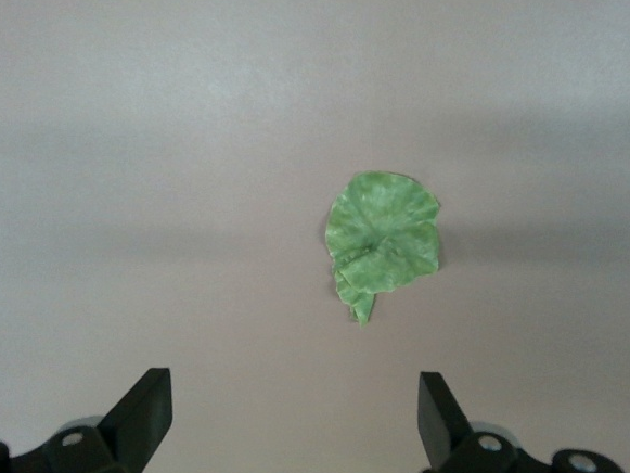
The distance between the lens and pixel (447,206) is 36.8 cm.
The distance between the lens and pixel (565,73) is 32.5 cm.
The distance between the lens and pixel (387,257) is 38.0 cm.
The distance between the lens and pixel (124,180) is 40.5 cm.
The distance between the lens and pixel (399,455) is 44.6 cm.
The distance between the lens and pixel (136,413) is 12.5 cm.
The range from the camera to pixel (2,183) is 42.5 cm.
